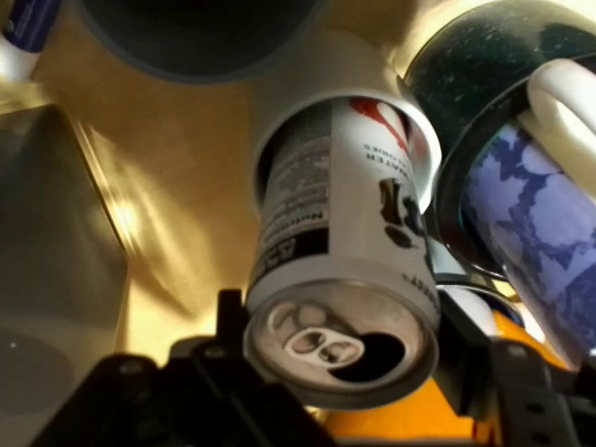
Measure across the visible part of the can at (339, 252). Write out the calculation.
True size ≈ 5.1 cm
Edge pixels: (258, 250), (428, 255)
Size in pixels = √((428 − 258)² + (255 − 250)²) = 170 px
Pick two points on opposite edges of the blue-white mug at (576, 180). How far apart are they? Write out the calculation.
True size ≈ 10.3 cm
Edge pixels: (576, 63), (576, 363)
Size in pixels = 363 − 63 = 300 px
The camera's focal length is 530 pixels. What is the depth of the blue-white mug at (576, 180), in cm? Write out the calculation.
Distance = focal length × true size ÷ size in pixels = 530 × 10.3 ÷ 300 = 18.2 cm
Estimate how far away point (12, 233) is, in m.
0.213
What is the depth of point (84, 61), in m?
0.271
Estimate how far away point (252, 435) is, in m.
0.089
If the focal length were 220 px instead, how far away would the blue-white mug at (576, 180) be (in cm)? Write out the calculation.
Distance = focal length × true size ÷ size in pixels = 220 × 10.3 ÷ 300 = 7.6 cm
